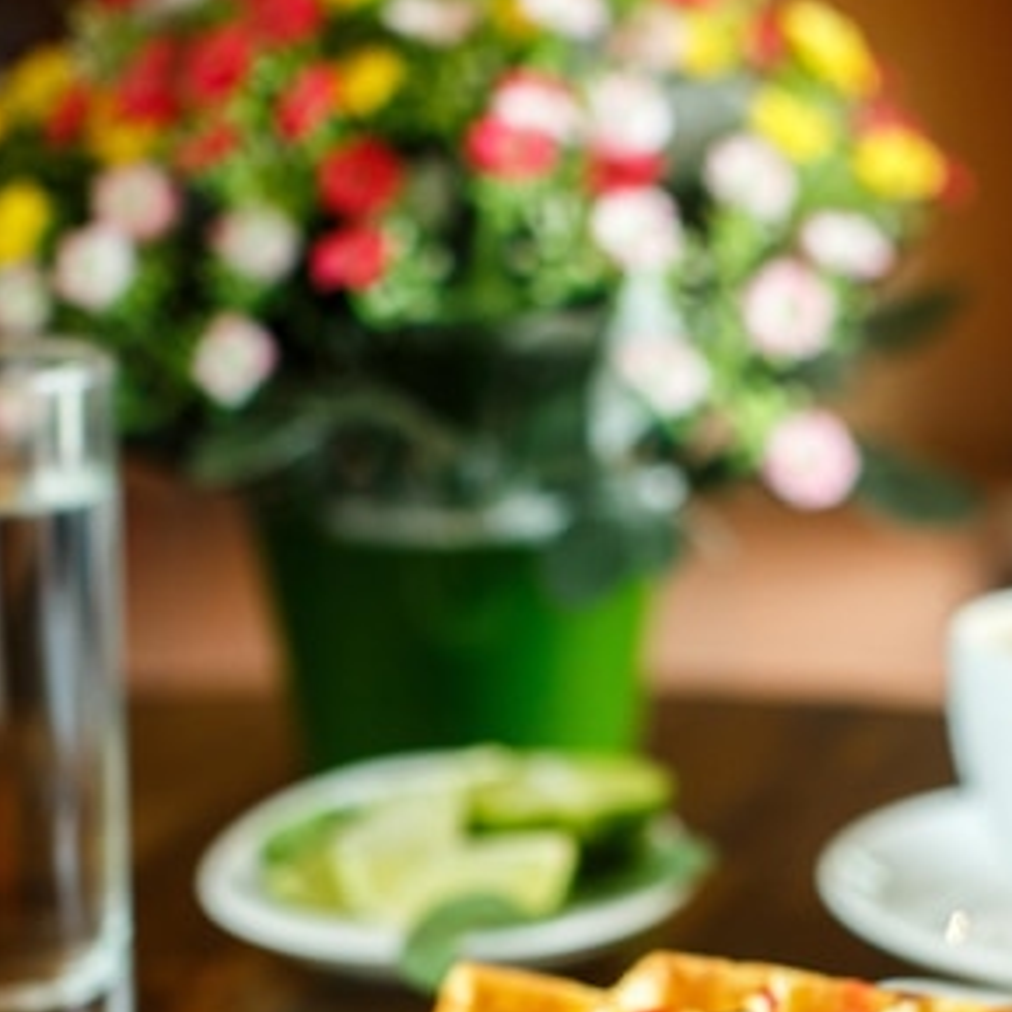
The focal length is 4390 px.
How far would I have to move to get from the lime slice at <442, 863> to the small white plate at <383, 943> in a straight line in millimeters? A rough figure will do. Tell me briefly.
Straight line: 35 mm.

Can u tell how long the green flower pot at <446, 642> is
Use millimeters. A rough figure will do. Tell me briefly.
Best guess, 98 mm.

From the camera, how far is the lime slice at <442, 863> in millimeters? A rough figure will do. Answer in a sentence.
It's roughly 998 mm from the lens.

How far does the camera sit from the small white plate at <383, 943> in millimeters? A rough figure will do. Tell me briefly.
Maybe 969 mm.

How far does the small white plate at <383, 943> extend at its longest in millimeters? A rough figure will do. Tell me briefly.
close to 109 mm

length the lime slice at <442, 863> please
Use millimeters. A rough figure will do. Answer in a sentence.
It measures roughly 56 mm.

